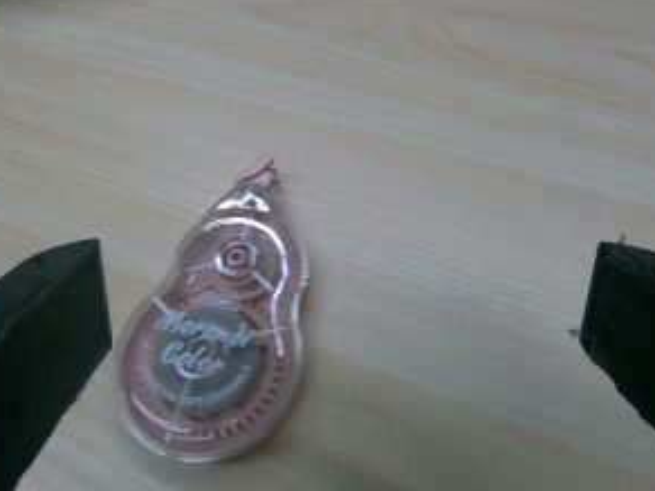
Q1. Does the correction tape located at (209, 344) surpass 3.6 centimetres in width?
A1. Yes

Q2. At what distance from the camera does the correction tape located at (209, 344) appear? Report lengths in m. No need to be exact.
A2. 0.13 metres

